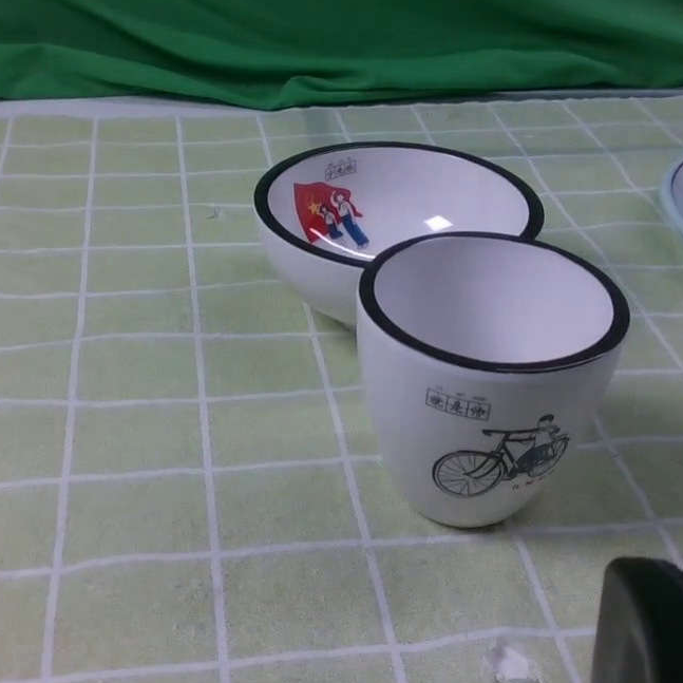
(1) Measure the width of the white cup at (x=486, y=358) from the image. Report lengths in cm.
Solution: To fit around the white cup at (x=486, y=358), the fingers should spread 7 cm.
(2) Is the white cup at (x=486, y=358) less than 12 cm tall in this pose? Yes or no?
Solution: yes
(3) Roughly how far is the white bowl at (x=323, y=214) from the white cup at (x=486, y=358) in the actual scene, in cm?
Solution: The distance from the white bowl at (x=323, y=214) to the white cup at (x=486, y=358) is 13 cm.
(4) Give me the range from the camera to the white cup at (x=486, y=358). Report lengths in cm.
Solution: The white cup at (x=486, y=358) lies at roughly 31 cm from the camera.
